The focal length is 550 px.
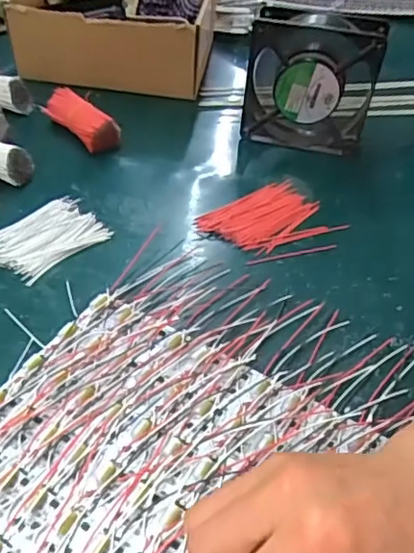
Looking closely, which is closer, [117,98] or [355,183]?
[355,183]

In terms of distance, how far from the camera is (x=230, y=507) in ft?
0.770

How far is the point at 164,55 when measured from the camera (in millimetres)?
607

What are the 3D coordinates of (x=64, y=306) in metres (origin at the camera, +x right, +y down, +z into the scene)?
(-0.106, 0.023, 0.402)

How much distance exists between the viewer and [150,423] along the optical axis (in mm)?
331

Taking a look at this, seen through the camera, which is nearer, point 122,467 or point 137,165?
point 122,467

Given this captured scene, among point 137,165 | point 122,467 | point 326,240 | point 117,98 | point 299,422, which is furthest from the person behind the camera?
point 117,98

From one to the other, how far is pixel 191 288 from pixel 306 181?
0.192m

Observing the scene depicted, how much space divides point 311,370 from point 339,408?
31 millimetres

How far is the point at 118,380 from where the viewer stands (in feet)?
1.147

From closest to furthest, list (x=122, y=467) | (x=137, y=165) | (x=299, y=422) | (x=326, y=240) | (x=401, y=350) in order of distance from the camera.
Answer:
1. (x=122, y=467)
2. (x=299, y=422)
3. (x=401, y=350)
4. (x=326, y=240)
5. (x=137, y=165)

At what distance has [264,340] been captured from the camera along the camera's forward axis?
396mm

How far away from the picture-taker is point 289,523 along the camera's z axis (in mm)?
211

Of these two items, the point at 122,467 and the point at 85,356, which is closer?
the point at 122,467

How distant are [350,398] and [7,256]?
277 millimetres

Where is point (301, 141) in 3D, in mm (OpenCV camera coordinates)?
(95, -136, 582)

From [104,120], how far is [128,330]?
0.243 metres

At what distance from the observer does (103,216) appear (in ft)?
1.568

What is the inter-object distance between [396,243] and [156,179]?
0.224 meters

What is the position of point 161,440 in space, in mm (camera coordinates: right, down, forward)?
(-27, 99, 323)

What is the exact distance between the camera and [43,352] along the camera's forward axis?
1.201 feet

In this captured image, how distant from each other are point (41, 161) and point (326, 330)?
315 millimetres

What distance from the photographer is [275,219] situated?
0.494 meters
